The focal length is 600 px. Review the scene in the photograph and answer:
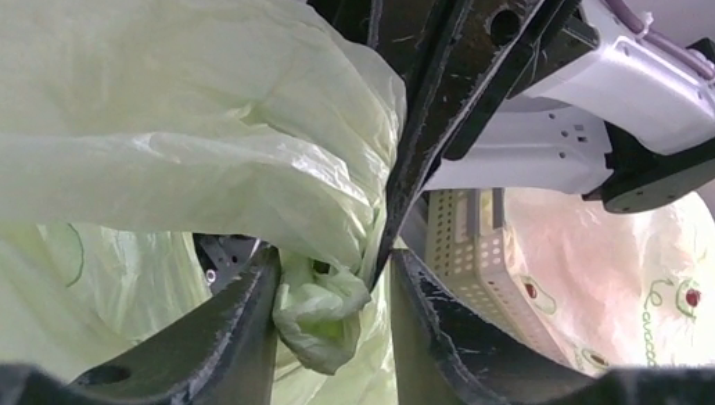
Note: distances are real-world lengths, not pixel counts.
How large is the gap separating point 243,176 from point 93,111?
34 millimetres

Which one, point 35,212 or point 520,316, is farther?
point 520,316

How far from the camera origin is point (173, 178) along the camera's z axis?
0.117 m

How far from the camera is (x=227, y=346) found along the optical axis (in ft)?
0.283

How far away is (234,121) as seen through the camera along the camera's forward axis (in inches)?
5.22

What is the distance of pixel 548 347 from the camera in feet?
2.400

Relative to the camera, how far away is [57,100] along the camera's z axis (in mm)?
119

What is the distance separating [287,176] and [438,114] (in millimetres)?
47

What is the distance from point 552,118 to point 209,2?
1.251 ft

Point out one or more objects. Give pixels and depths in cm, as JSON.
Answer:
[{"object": "bag", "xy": [28, 89], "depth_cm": 11.6}]

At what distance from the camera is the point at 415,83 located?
154 mm

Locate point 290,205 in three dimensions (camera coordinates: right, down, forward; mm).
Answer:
(-15, 1, 128)

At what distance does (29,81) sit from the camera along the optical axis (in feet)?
0.380

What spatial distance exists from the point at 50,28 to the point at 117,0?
0.61 inches

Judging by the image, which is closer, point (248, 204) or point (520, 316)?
point (248, 204)

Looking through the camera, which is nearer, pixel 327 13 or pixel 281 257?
pixel 281 257

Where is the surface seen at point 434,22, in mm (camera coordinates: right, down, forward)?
(20, -46, 153)

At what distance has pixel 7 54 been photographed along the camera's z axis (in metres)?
0.114
